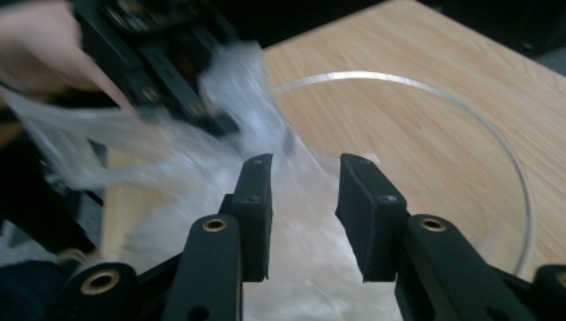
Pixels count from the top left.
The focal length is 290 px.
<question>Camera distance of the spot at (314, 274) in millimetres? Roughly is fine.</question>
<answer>~273 mm</answer>
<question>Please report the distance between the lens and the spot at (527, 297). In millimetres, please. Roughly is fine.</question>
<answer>~59 mm</answer>
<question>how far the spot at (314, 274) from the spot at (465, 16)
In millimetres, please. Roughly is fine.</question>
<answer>~1526 mm</answer>
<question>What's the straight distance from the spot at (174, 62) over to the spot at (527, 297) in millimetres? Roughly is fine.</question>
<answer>~182 mm</answer>
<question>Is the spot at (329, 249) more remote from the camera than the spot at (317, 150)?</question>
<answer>Nope</answer>
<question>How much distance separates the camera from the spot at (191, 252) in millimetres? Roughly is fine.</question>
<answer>~58 mm</answer>
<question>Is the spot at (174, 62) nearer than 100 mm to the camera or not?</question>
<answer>Nope</answer>
